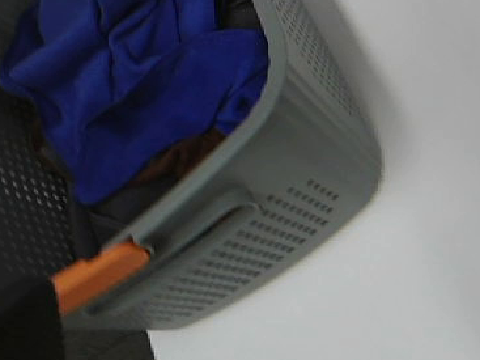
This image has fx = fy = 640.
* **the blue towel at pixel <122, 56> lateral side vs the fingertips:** Left
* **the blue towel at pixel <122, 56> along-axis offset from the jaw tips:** 40.5cm
